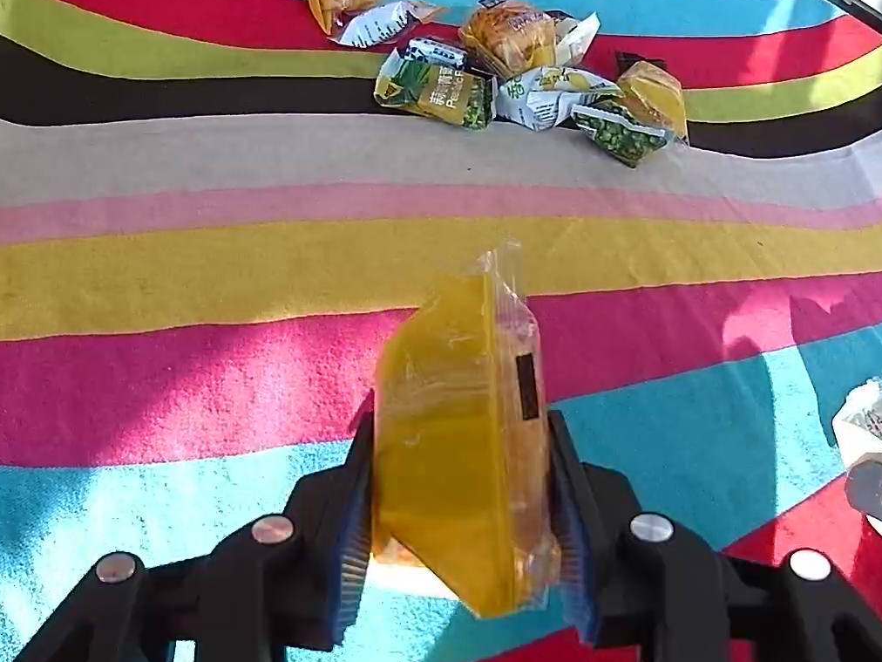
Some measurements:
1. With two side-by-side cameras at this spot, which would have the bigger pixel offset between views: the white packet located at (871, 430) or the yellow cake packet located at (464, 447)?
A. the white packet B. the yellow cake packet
B
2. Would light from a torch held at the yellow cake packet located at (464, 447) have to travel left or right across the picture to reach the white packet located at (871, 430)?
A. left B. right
B
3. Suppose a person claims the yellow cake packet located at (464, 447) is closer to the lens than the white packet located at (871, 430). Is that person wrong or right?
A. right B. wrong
A
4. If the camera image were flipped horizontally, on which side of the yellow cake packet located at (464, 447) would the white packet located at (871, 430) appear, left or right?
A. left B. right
A
